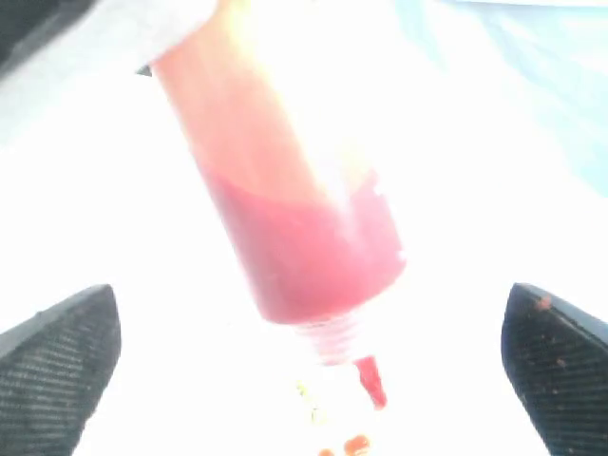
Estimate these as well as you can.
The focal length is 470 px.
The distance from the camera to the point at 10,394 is 7.7 cm.
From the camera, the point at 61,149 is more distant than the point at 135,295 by 8.4 cm.
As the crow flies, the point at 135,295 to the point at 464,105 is 36.2 cm.
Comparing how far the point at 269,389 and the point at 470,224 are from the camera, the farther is the point at 470,224.
